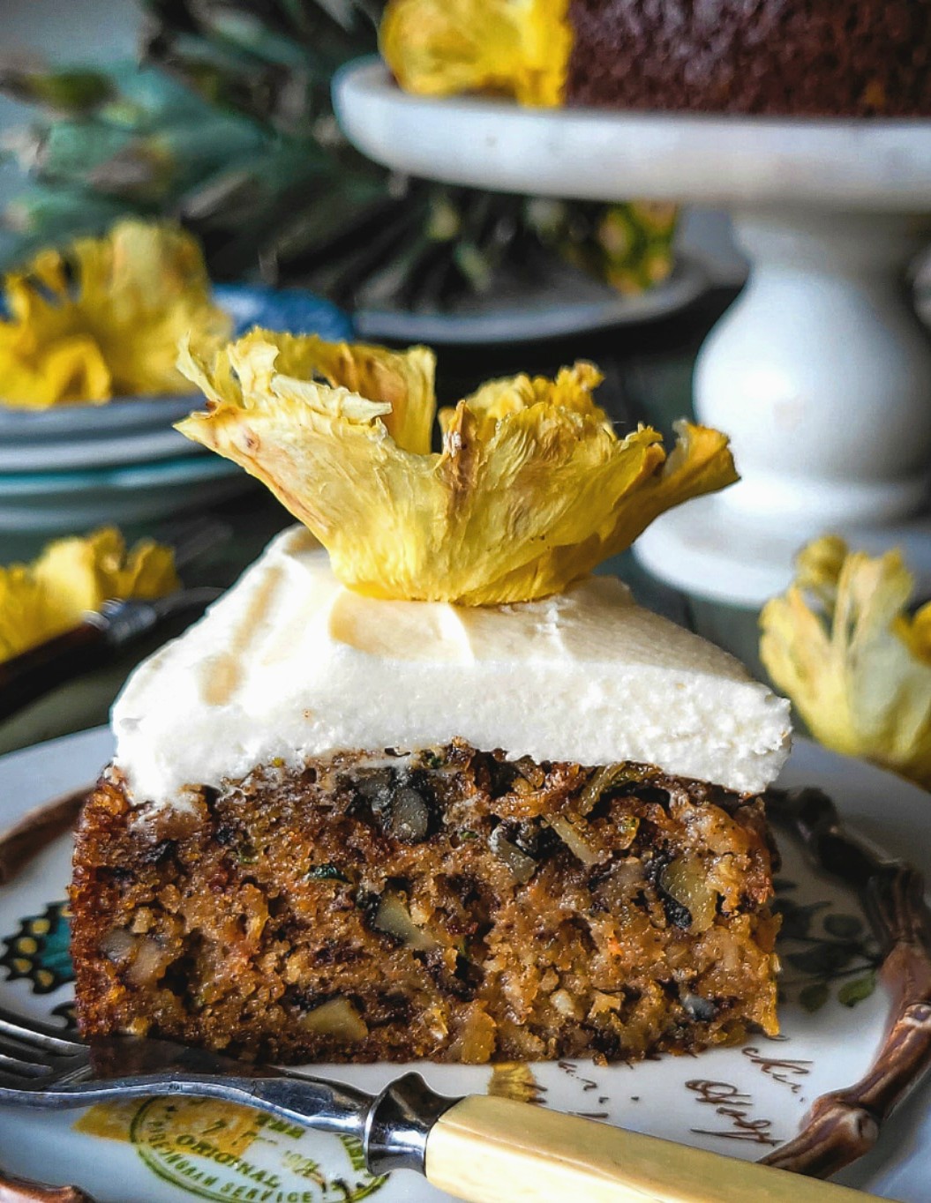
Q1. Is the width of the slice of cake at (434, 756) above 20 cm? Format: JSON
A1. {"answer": false}

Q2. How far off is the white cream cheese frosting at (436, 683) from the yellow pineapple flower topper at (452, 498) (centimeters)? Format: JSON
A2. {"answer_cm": 2.4}

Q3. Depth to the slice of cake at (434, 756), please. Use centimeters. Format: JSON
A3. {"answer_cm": 30.3}

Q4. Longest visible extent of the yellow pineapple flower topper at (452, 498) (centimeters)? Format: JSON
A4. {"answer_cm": 7.0}

